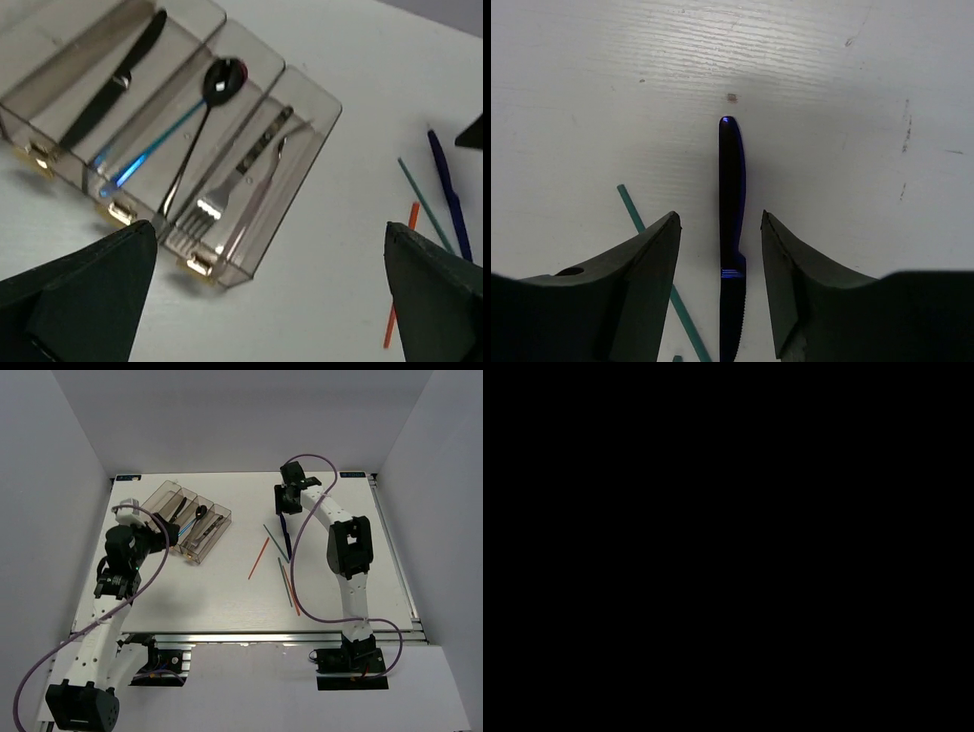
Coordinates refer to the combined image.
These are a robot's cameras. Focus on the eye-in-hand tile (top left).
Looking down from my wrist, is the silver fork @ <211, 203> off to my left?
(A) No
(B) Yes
(B)
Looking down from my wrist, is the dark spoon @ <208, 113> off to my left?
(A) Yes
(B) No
(A)
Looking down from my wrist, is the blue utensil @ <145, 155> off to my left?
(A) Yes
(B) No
(A)
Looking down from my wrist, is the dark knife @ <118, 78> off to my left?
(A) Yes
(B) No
(A)
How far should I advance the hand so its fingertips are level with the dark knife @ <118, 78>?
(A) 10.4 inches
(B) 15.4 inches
(A)
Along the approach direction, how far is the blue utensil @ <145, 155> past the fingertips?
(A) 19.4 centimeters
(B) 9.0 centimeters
(A)
